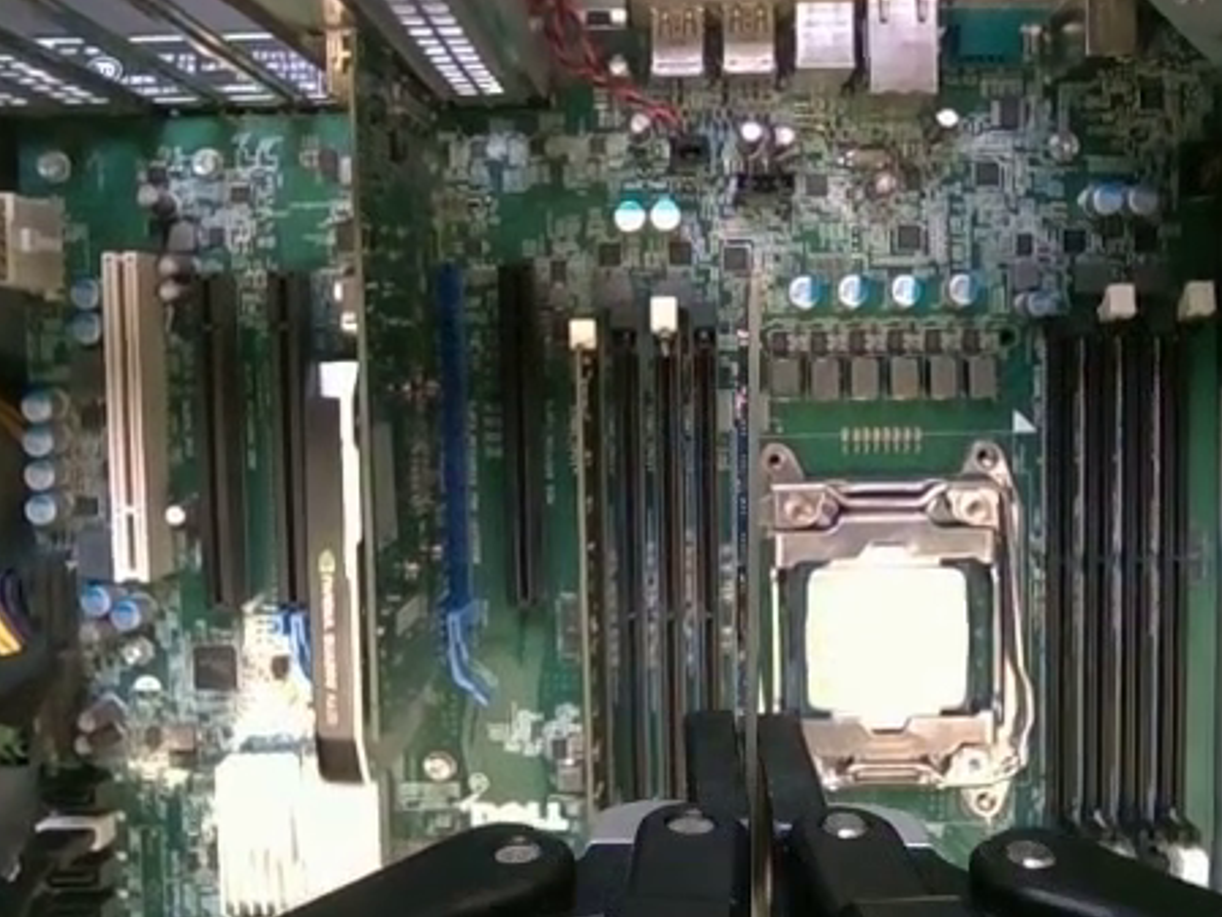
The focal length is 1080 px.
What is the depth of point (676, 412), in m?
0.284
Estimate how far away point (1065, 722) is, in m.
0.288
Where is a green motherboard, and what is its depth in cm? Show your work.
Position in the image: (496, 365)
Edges: (41, 535), (1214, 397)
Apparent size = √((1214 - 41)² + (535 - 397)²) = 1181 px
Real size ≈ 31.9 cm
Depth = focal length × real size / apparent size = 1080 × 31.9 / 1181 = 29.2 cm
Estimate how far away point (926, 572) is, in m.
0.283
